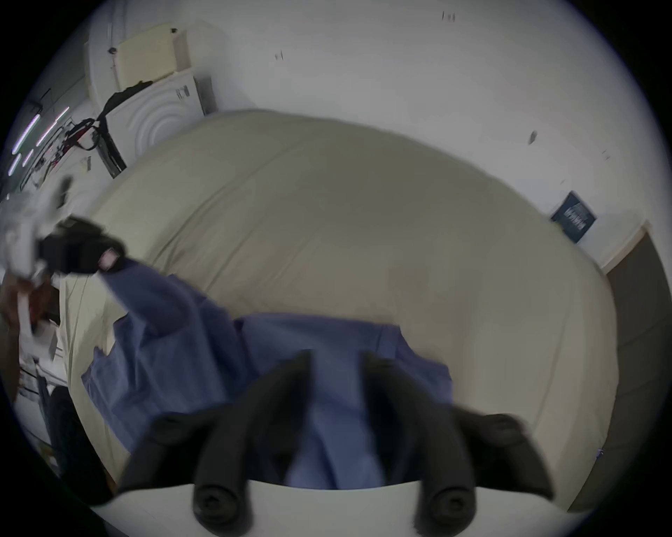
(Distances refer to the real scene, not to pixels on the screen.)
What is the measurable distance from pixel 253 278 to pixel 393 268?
0.176 meters

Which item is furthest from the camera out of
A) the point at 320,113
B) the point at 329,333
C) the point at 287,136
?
the point at 320,113

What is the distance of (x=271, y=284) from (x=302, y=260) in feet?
0.159

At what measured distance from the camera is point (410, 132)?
551mm

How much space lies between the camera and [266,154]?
0.402 metres

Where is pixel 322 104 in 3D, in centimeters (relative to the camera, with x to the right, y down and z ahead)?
(-5.3, -66.0, 61.8)

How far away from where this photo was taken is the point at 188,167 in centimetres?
39.5

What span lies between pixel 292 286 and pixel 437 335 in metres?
0.178

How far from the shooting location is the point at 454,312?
0.700 ft

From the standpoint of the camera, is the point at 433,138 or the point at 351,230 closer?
the point at 351,230

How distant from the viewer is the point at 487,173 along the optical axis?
0.480m

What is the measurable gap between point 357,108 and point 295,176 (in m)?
0.494

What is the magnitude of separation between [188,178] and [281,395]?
0.528 m

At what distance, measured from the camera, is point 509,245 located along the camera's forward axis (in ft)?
0.922

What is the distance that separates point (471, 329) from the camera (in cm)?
20.1

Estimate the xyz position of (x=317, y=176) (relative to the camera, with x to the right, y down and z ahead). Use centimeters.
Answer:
(-3.5, -17.4, 34.9)

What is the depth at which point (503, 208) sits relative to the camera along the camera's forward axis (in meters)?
0.348

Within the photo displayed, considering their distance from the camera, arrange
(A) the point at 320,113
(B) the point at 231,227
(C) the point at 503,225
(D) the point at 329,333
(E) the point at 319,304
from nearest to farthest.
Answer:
(D) the point at 329,333 → (E) the point at 319,304 → (B) the point at 231,227 → (C) the point at 503,225 → (A) the point at 320,113

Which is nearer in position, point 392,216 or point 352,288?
point 352,288

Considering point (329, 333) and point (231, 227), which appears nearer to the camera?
point (329, 333)

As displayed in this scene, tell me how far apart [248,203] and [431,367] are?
0.349 meters

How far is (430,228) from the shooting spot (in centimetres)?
28.6

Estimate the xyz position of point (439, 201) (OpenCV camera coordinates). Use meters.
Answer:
(0.196, -0.128, 0.329)
